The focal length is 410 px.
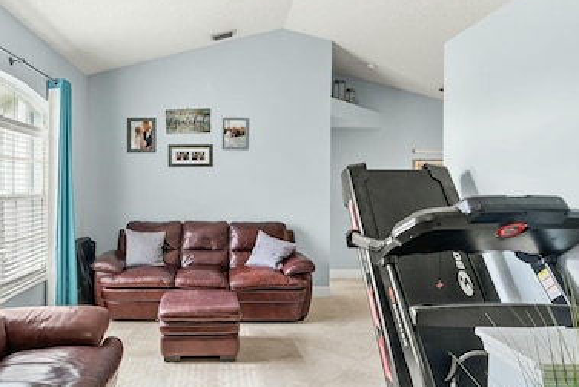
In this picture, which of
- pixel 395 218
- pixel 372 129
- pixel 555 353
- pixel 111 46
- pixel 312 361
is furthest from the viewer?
pixel 372 129

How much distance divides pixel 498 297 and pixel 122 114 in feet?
14.3

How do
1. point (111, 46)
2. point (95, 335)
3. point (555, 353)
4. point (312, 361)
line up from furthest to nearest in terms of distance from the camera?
point (111, 46), point (312, 361), point (95, 335), point (555, 353)

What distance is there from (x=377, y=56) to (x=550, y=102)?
9.74 feet

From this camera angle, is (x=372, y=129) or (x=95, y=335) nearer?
(x=95, y=335)

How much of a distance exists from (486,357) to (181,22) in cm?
378

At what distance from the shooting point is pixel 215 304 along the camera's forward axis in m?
3.11

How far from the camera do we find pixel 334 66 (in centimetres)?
632

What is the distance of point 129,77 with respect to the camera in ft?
16.2

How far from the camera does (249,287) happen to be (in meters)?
4.11

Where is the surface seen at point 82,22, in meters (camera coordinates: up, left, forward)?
(1.57, 1.91, 3.44)

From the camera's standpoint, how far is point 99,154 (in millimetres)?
4906

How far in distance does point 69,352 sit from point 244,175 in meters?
3.41

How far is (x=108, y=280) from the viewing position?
396cm

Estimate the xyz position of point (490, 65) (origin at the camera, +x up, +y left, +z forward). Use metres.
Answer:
(0.94, -1.41, 3.25)

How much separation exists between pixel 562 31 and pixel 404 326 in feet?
6.57

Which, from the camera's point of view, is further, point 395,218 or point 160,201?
point 160,201

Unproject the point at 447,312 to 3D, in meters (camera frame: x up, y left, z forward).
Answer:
(-0.57, -0.72, 2.13)

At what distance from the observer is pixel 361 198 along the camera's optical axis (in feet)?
8.25

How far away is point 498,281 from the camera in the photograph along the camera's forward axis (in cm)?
312

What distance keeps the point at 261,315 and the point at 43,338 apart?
2.36m

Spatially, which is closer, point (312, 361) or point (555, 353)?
point (555, 353)

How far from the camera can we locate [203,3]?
3798mm
